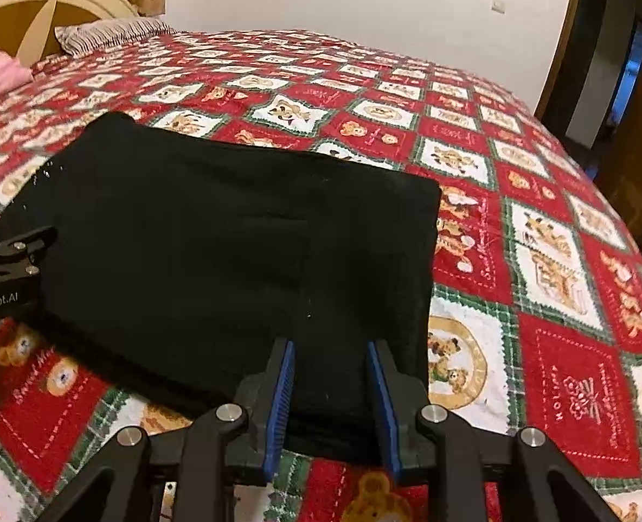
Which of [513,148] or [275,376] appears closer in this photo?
[275,376]

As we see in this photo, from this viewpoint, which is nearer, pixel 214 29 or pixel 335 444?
pixel 335 444

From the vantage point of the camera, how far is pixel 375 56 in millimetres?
912

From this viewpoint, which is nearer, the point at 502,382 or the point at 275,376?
the point at 275,376

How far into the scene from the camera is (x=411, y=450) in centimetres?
6.6

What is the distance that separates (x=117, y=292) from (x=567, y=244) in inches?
13.18

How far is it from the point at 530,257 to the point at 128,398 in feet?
0.869

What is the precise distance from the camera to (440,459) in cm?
6.1

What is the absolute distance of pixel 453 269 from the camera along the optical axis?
196 millimetres

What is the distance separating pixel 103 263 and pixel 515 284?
9.51 inches

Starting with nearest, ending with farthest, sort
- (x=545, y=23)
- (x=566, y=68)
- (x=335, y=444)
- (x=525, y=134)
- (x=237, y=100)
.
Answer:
(x=335, y=444), (x=237, y=100), (x=525, y=134), (x=545, y=23), (x=566, y=68)

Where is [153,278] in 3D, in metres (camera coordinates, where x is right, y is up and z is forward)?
(-0.076, -0.008, 0.139)

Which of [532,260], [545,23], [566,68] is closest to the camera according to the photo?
[532,260]

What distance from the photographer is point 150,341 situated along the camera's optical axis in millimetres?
122

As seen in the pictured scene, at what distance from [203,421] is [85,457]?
81 mm

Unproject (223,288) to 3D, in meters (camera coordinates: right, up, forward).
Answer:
(-0.041, -0.012, 0.138)

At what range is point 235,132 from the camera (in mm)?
311

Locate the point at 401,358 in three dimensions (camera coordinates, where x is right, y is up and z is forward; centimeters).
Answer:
(2.9, -3.6, 11.6)

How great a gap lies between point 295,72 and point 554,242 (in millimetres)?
502

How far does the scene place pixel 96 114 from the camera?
35.5 centimetres

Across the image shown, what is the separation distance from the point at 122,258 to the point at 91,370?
0.186 ft

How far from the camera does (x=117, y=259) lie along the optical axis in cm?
14.3

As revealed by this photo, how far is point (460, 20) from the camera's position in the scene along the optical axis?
1469 millimetres
